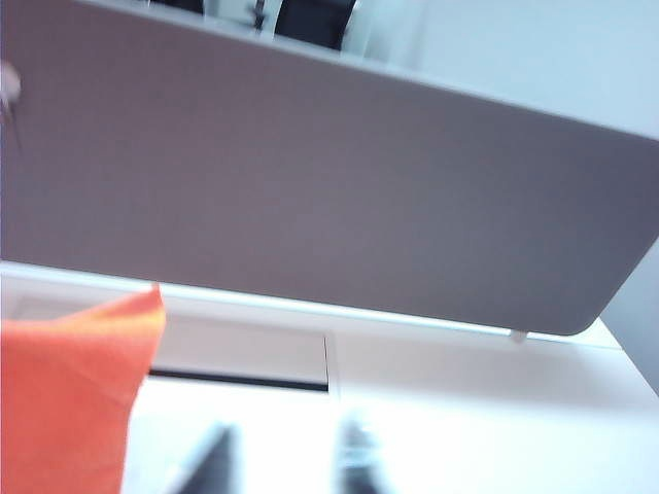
Would you say pixel (403, 82) or pixel (459, 213) is farther from the camera?
pixel (459, 213)

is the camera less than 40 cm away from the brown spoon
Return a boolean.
can't see any brown spoon

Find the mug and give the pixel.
mug not found

